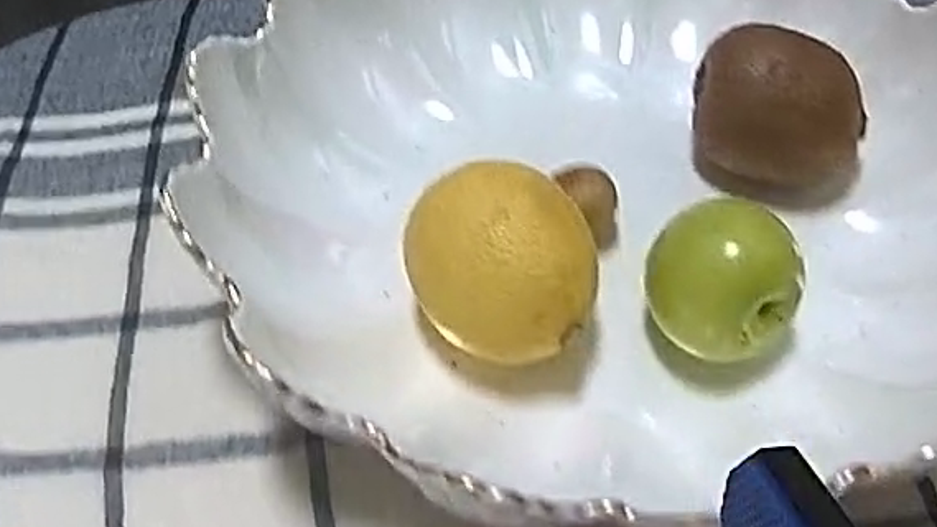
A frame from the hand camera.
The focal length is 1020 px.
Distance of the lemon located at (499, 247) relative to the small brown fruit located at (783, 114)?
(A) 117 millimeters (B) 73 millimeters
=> (A) 117 millimeters
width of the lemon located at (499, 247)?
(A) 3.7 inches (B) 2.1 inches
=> (B) 2.1 inches
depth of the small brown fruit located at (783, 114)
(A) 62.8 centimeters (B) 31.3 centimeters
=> (B) 31.3 centimeters
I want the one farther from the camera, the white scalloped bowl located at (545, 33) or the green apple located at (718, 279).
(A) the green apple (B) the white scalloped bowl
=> (B) the white scalloped bowl
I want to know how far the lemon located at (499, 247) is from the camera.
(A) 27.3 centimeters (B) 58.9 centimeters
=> (A) 27.3 centimeters
